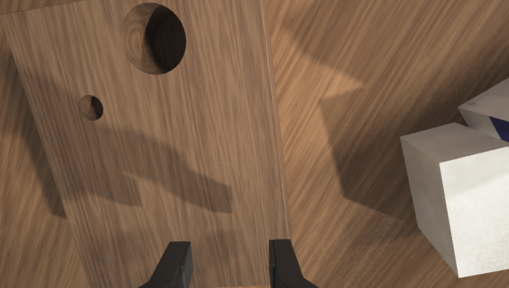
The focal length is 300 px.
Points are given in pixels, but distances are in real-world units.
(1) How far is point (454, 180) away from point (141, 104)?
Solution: 17 centimeters
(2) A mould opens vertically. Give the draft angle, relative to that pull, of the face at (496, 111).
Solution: 0°
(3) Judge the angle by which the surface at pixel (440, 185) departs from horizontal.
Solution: 89°
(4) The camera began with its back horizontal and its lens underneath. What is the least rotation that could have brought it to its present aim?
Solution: 17°
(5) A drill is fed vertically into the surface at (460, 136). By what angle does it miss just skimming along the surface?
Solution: 0°
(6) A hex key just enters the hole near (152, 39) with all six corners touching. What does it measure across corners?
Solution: 3 centimeters
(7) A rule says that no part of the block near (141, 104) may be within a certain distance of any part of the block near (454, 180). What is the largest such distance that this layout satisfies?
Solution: 8 centimeters
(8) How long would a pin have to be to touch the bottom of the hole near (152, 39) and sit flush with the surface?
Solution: 4 centimeters
